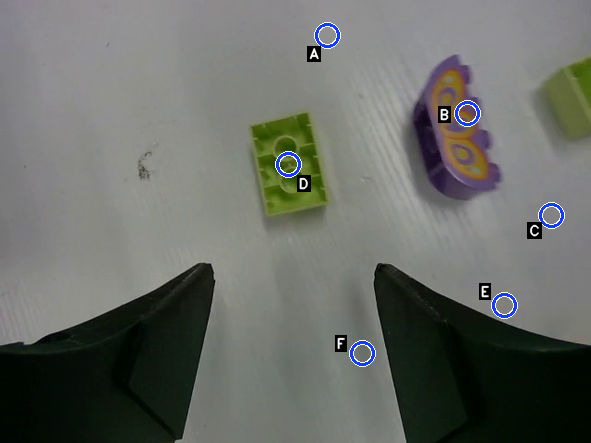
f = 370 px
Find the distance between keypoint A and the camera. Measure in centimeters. 20.0 centimetres
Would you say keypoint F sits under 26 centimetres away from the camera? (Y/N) Y
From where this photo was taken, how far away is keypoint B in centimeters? 15.6 centimetres
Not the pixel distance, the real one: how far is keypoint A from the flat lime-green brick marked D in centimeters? 8.0 centimetres
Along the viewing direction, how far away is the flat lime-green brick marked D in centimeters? 17.9 centimetres
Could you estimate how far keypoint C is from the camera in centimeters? 17.8 centimetres
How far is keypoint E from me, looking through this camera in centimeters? 17.8 centimetres
